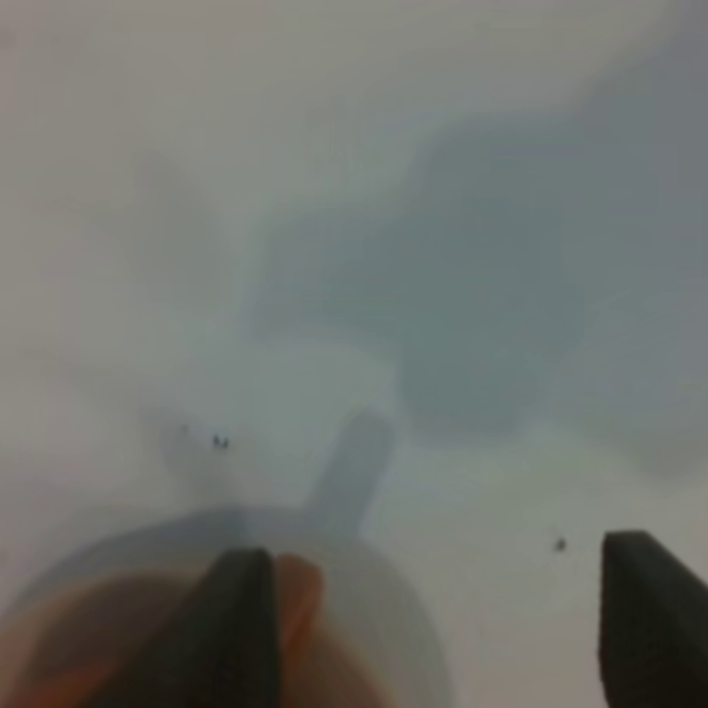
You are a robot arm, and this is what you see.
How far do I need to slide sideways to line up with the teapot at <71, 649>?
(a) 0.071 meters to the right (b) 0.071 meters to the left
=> b
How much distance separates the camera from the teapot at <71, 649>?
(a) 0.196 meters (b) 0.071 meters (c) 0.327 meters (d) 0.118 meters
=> a
